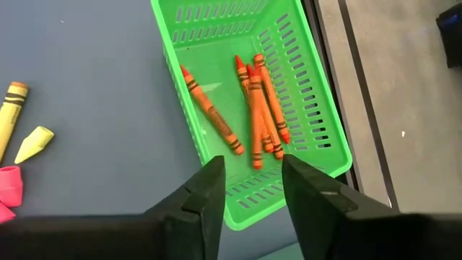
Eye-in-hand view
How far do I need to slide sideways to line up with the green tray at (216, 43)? Left by 2.3 cm
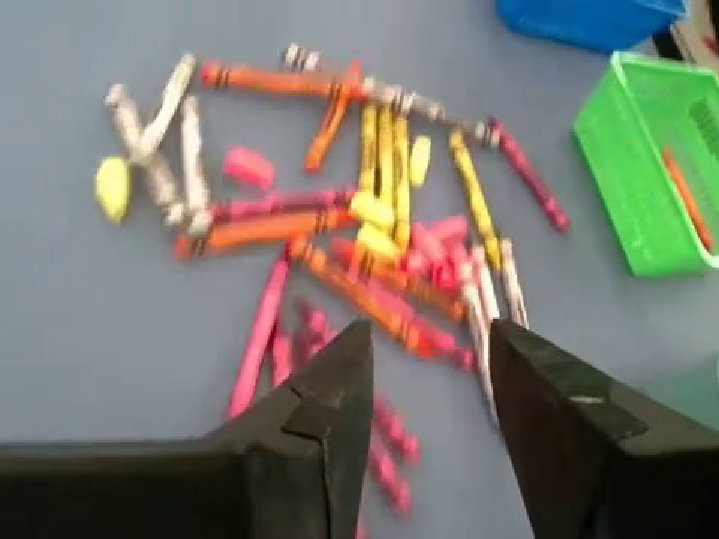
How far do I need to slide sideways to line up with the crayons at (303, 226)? Left by 5.0 cm
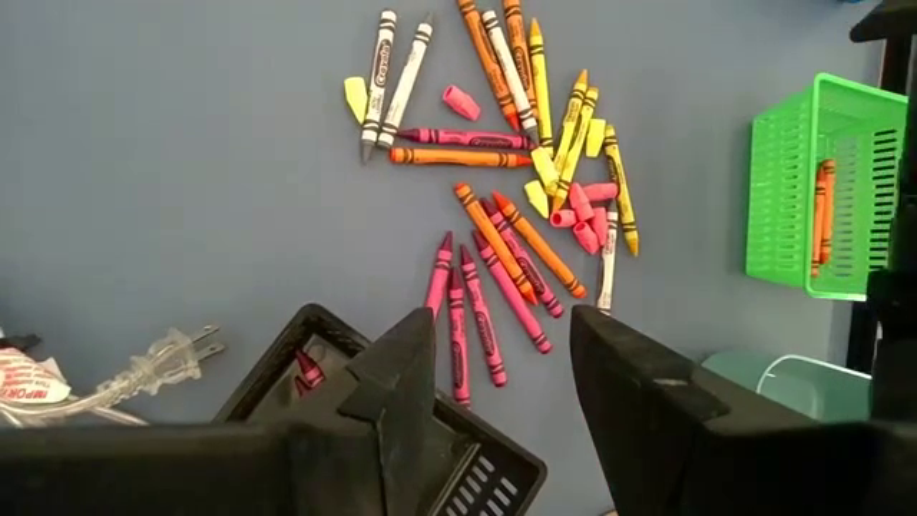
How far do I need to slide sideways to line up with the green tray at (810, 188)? Right by 22.7 cm
